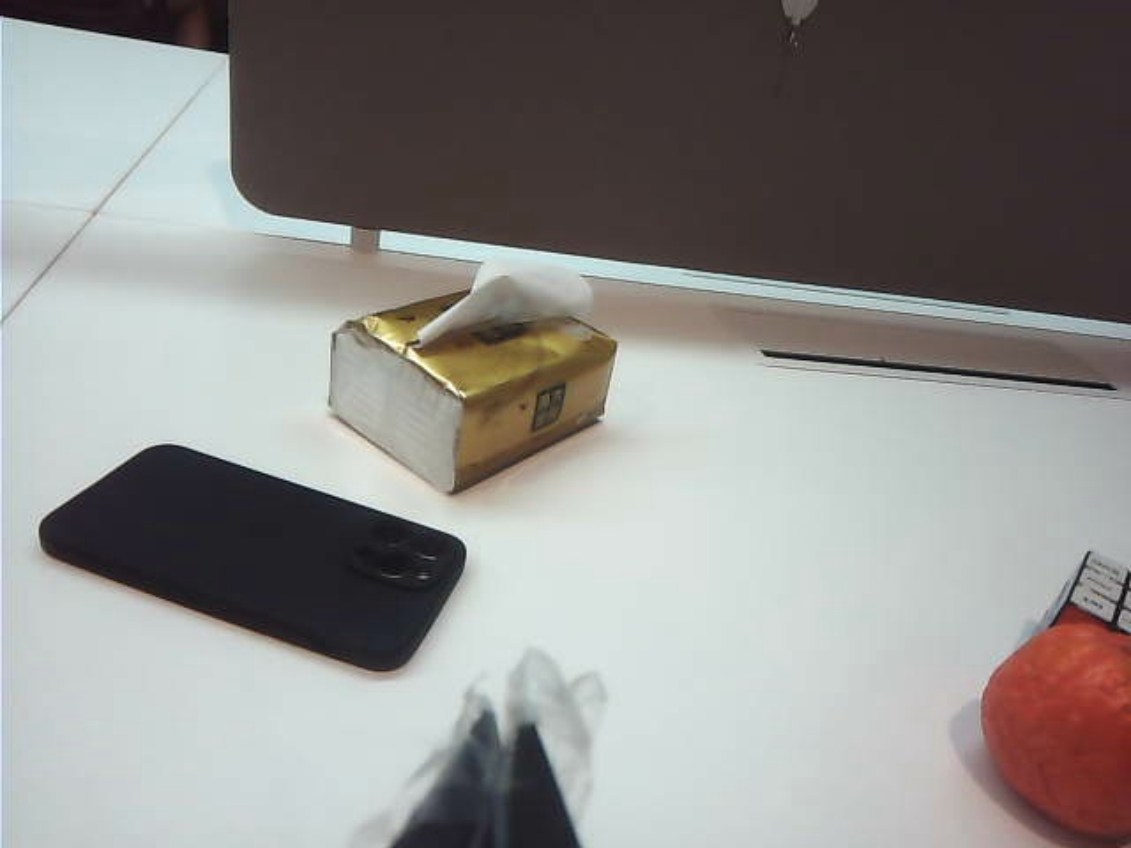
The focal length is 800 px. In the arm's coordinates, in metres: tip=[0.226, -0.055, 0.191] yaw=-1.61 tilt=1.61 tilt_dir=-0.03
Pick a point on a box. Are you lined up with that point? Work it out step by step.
Box: at (472, 391)
Where the gripper would land if lowered vertically: below the picture
Offset right in the picture: about -0.031 m
Offset up in the picture: about 0.288 m
Picture right, in the arm's axes = (cos(yaw), sin(yaw)) = (cos(-1.61), sin(-1.61)) = (-0.039, -0.999)
Picture up, in the arm's axes = (-sin(yaw), cos(yaw)) = (0.999, -0.039)
Move = offset right * picture right + offset up * picture up = -0.031 * (-0.039, -0.999) + 0.288 * (0.999, -0.039) = (0.289, 0.020) m
Goal = tip + move = (0.226, -0.055) + (0.289, 0.020) = (0.515, -0.035) m
Length of the move = sqrt(0.289^2 + 0.020^2) = 0.290 m
Lined up (within 0.02 m)? 0.290 >= 0.02, so no
